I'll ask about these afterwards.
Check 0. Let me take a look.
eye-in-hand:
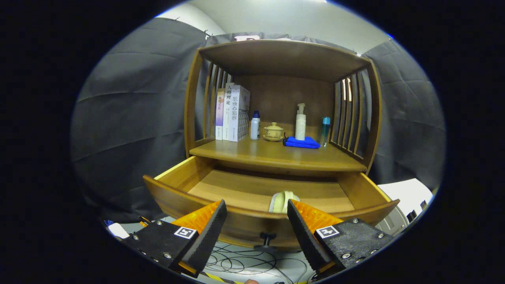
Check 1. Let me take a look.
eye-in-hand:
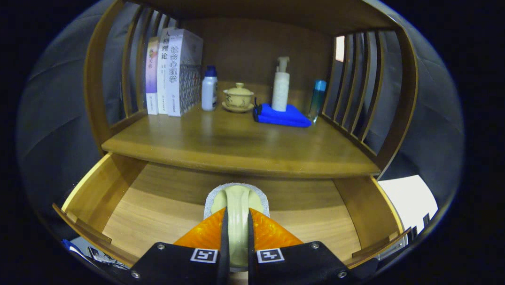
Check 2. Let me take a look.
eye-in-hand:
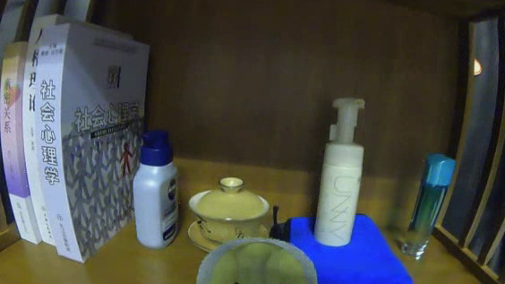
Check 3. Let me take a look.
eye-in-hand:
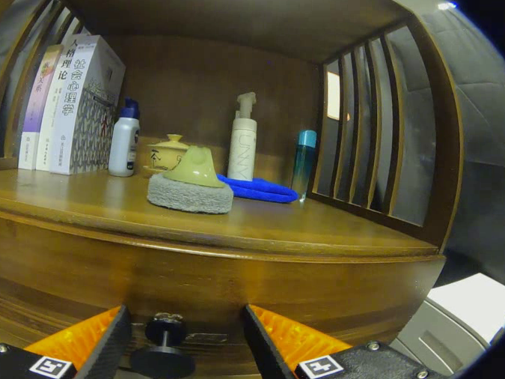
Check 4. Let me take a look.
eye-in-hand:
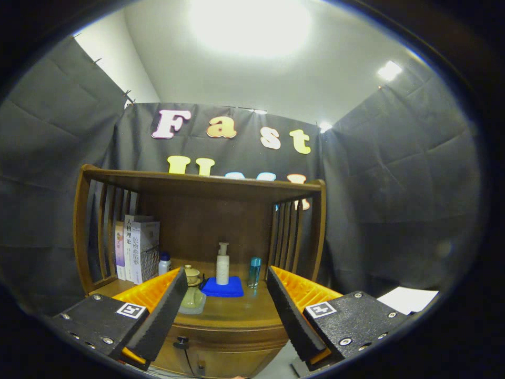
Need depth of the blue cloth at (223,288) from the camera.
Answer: approximately 45.8 centimeters
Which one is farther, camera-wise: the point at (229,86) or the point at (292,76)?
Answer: the point at (229,86)
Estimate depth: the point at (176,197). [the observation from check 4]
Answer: approximately 61.0 centimeters
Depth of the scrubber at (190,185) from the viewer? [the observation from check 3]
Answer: approximately 19.5 centimeters
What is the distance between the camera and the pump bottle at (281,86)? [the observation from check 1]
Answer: approximately 39.5 centimeters
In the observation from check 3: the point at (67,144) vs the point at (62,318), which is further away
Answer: the point at (67,144)
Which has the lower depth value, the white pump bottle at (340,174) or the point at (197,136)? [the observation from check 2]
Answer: the white pump bottle at (340,174)
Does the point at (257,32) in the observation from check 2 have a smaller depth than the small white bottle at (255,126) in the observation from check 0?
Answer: yes
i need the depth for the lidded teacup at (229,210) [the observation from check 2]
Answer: approximately 26.8 centimeters
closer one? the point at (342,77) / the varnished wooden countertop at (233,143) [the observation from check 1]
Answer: the varnished wooden countertop at (233,143)
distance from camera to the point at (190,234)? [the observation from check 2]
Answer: approximately 29.0 centimeters
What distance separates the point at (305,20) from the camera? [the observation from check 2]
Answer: approximately 34.4 centimeters
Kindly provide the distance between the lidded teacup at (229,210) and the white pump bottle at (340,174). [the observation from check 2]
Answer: approximately 11.9 centimeters
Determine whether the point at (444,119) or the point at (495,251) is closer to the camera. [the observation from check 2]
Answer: the point at (495,251)
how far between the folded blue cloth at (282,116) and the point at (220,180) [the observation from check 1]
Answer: approximately 22.7 centimeters
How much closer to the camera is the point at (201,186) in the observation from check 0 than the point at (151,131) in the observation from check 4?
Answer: 68.0 centimeters
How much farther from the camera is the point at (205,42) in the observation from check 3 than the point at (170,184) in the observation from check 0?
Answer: 19.7 centimeters
